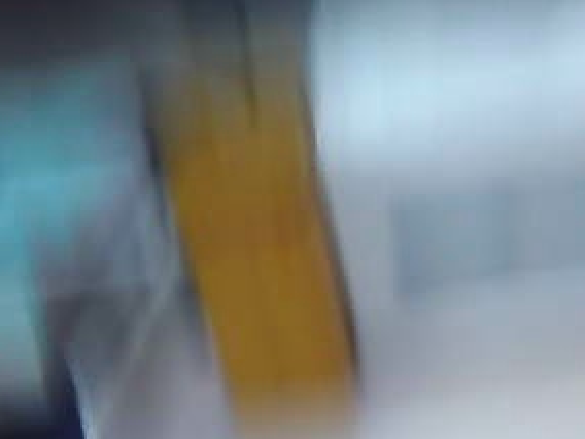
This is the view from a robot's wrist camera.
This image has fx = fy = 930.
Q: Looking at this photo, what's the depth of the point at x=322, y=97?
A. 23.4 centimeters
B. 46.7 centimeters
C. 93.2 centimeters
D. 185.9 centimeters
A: B
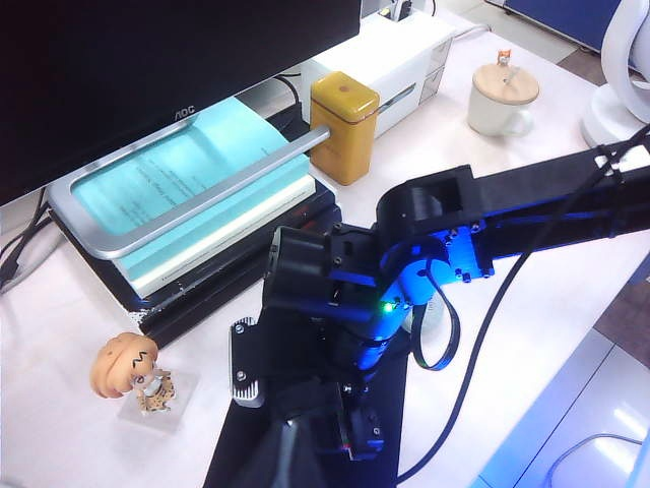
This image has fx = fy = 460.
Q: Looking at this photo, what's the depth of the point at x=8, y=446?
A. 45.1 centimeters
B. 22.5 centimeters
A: A
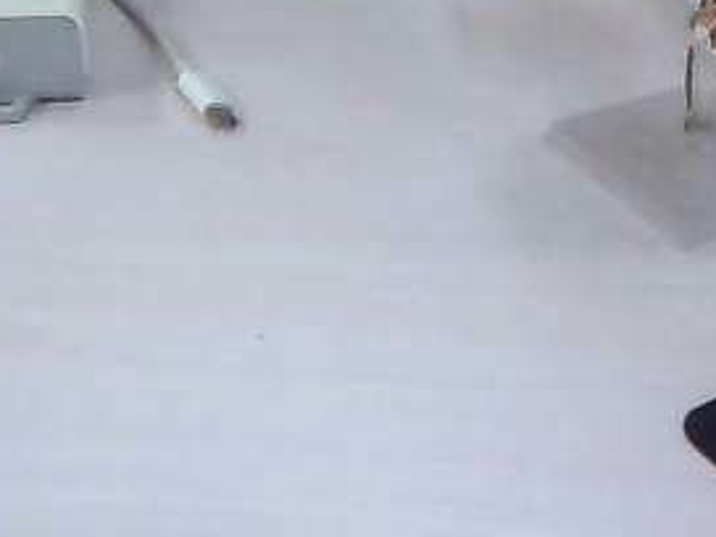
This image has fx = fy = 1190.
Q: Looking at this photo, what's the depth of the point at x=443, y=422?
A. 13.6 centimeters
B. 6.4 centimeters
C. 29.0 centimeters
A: C
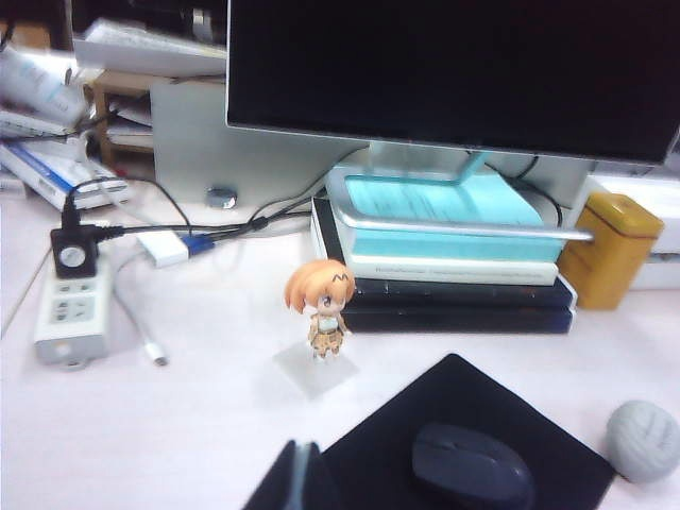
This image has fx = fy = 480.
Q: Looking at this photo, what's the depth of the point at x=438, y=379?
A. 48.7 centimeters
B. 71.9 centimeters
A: A
